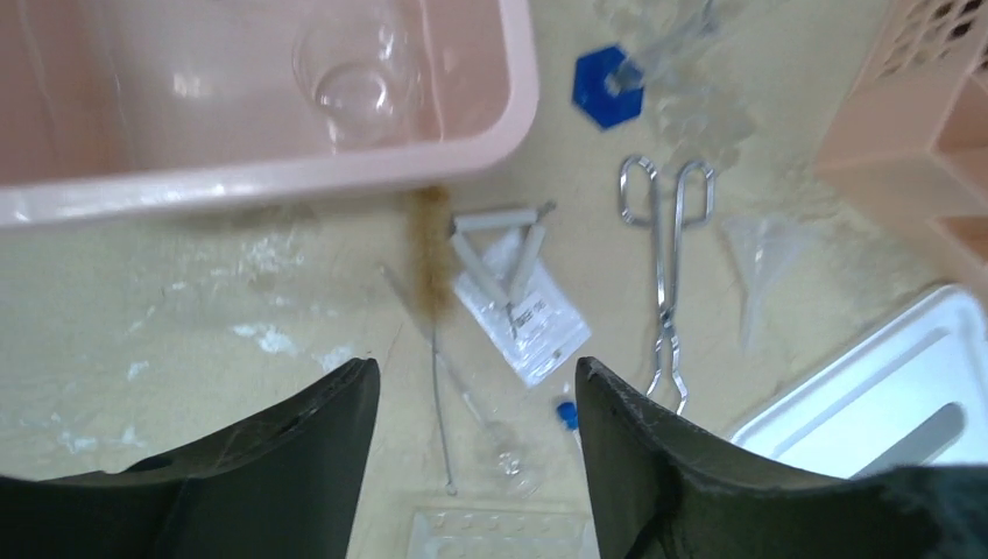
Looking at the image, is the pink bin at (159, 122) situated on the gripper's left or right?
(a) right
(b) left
b
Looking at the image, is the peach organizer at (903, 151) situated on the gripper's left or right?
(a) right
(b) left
a
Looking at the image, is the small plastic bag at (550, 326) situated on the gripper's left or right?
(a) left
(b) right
b
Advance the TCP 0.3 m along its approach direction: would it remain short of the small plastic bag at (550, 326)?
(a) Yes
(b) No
b
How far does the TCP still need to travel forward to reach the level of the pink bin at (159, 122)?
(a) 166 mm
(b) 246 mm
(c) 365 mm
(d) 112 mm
a
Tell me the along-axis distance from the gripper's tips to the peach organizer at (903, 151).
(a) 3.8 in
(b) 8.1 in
b
